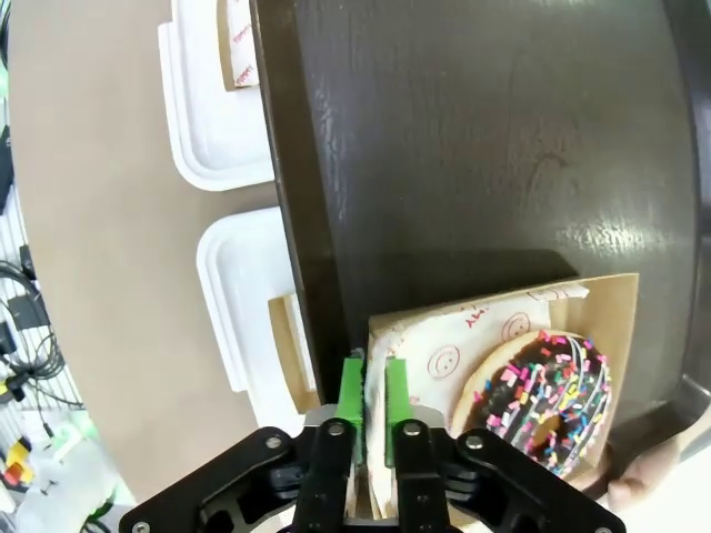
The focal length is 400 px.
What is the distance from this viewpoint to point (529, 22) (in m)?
0.170

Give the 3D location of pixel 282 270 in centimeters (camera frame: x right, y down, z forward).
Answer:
(-7.2, -0.6, 38.9)

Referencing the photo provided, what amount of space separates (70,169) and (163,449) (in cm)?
36.5

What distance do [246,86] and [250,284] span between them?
0.193 metres

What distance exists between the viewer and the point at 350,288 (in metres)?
0.178

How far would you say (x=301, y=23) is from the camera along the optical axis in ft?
0.502

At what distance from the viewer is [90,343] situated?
411 millimetres

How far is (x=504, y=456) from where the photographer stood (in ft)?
0.279

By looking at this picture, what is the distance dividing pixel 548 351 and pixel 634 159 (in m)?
0.143

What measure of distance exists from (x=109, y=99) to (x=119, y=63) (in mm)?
40

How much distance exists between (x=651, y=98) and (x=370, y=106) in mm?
193

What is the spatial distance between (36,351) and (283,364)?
0.536 metres

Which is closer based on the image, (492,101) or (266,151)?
(492,101)

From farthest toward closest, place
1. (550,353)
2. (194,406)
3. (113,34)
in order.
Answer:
(194,406), (113,34), (550,353)

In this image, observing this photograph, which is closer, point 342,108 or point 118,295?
point 342,108

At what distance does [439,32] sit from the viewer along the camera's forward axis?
0.545 ft

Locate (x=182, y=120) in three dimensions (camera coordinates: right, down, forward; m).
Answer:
(-0.163, -0.146, 0.334)

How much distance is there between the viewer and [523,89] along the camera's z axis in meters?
0.180

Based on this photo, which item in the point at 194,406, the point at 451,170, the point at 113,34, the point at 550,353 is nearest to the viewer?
the point at 550,353

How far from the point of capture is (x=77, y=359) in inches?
16.36

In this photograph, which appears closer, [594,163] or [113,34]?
[594,163]

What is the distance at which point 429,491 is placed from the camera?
7.4 centimetres

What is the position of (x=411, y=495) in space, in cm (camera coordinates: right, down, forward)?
(1.1, 4.5, 7.3)
